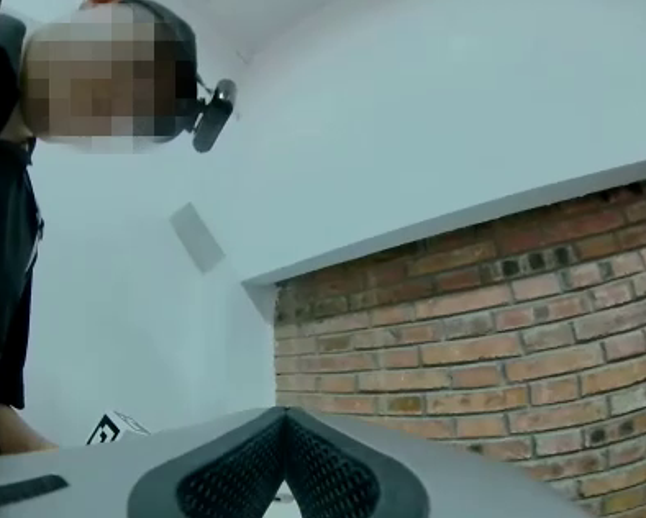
Q: Figure out whether the surface at 141,161 or the surface at 104,182 is nearer the camera.
A: The surface at 104,182.
Q: How far is the surface at 454,236 from where the picture was taken?
A: About 64.8cm.
Q: Which has the lower depth value, the surface at 345,148 or the surface at 399,377?
A: The surface at 399,377.
Q: is the surface at 299,149 closer than 50cm to the camera
Answer yes or no.
A: No.
Q: Camera distance of the surface at 425,166?
A: About 59.3cm.
Q: Can you estimate how far the surface at 141,161 is from the surface at 345,148?
A: About 73.2cm.
Q: Distance of the surface at 399,377 relative to the surface at 104,182?
A: About 107.5cm.
